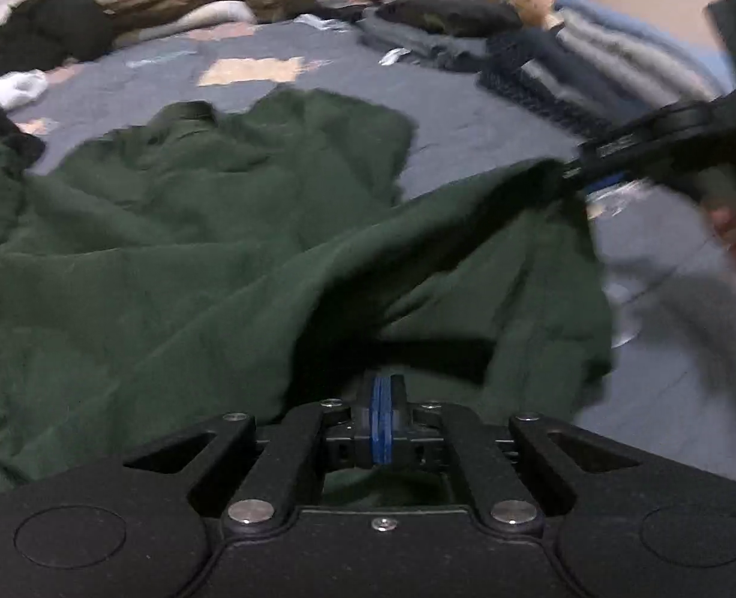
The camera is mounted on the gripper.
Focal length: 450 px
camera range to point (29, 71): 93.9cm
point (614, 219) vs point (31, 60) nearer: point (614, 219)
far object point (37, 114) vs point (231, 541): point (37, 114)
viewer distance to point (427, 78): 74.8cm
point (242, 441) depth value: 8.9cm
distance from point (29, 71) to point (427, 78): 118.8cm
